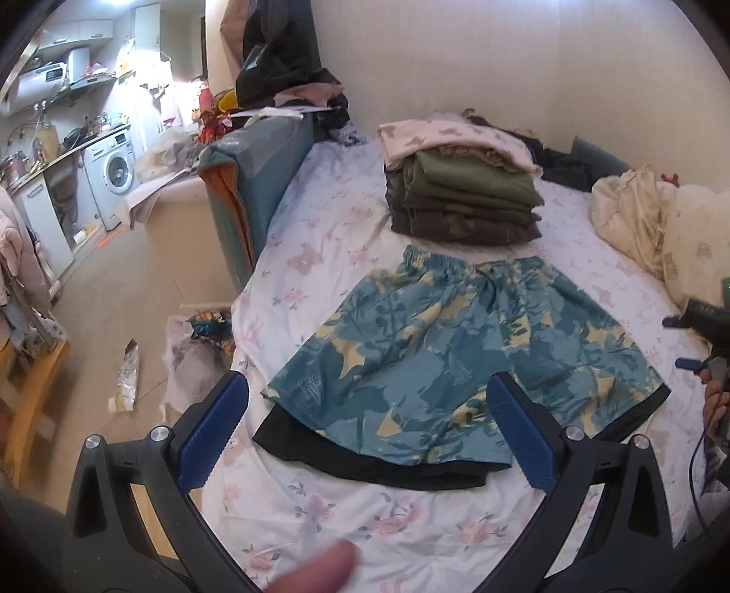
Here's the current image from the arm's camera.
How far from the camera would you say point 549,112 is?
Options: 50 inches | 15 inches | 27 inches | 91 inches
50 inches

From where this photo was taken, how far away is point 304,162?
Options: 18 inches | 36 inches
36 inches

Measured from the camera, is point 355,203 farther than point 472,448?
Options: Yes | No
Yes

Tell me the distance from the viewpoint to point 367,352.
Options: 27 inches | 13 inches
13 inches

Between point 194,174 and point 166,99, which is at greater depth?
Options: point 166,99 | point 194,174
point 166,99

